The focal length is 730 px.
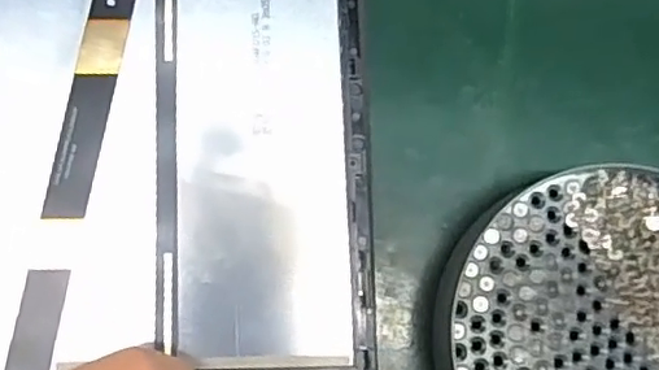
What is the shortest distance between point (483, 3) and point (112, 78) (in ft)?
0.457

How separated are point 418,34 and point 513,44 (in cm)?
3.6

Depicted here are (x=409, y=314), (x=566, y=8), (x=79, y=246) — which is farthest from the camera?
(x=566, y=8)

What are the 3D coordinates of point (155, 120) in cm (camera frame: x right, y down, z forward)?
(-5.5, -2.0, 22.1)

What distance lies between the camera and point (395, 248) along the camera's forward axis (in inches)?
10.15

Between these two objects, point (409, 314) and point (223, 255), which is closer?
point (223, 255)

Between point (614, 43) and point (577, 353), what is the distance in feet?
0.372

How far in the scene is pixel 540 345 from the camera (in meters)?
0.249

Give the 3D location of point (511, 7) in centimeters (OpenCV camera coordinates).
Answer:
(6.5, -6.6, 27.8)

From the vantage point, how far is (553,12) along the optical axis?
0.281 metres

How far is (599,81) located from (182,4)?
154 millimetres

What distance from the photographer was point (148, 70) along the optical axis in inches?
8.77

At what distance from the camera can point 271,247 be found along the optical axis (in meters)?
0.222

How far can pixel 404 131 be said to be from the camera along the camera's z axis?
26.3cm

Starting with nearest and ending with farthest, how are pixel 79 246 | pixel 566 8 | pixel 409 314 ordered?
1. pixel 79 246
2. pixel 409 314
3. pixel 566 8

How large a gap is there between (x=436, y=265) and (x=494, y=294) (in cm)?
2.1

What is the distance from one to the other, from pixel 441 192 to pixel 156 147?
0.102m

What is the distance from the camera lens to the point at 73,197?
21.4 centimetres

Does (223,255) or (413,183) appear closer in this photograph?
(223,255)

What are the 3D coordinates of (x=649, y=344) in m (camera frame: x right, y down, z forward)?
(0.102, 0.052, 0.255)

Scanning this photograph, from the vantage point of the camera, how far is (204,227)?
21.8 cm

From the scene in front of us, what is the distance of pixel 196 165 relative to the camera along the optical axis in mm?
221
